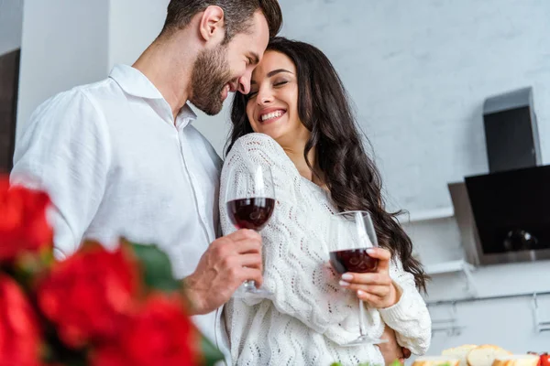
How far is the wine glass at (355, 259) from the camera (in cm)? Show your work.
Edges: (348, 211), (361, 344)
True size ≈ 25.0 cm
Size in the image = √((361 - 348)² + (344 - 211)²) = 134 px
Focal length ≈ 610 px
Depth = focal length · true size / size in the image = 610 · 25.0 / 134 = 113.8 cm
